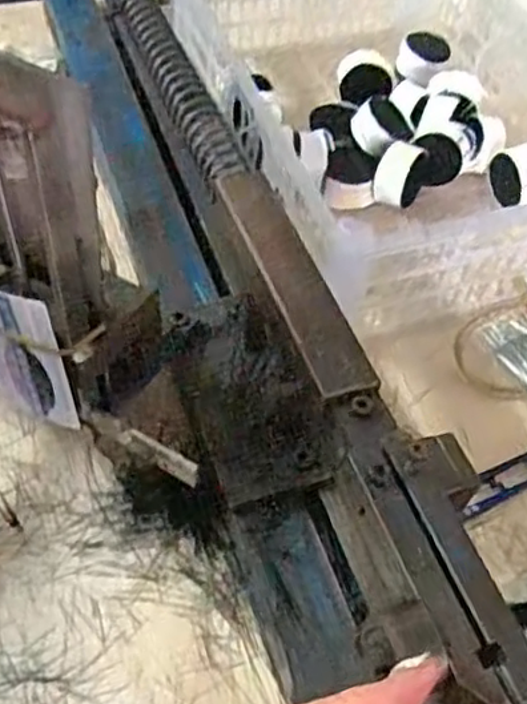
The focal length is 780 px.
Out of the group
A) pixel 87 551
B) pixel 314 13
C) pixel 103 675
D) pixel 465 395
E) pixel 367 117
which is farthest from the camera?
pixel 314 13

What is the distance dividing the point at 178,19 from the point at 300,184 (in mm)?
234

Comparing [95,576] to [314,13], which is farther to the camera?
[314,13]

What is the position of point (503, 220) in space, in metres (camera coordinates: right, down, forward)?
(0.161, -0.088, 0.533)

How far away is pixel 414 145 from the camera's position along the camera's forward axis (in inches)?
25.27

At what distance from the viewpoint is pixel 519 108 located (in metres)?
0.70

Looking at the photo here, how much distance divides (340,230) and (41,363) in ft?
0.69

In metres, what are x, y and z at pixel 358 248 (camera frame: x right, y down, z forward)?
(0.061, -0.067, 0.511)

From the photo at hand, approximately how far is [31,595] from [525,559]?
0.981 feet

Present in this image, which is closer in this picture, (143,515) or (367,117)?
(143,515)

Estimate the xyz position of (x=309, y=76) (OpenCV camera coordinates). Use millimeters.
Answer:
(46, -280, 807)

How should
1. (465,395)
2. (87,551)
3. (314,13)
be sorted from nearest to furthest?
(87,551) → (465,395) → (314,13)

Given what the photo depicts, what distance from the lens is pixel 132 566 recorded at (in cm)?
46.6

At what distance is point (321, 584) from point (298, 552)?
22mm

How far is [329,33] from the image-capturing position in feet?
2.66

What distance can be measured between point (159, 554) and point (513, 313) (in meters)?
0.30

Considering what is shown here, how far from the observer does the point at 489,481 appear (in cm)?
51.6

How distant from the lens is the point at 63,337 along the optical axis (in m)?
0.39

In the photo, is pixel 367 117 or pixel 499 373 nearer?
pixel 499 373

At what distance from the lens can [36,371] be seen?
0.41 meters

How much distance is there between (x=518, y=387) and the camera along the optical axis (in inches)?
22.09

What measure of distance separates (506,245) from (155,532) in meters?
0.31

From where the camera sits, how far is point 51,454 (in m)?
0.51
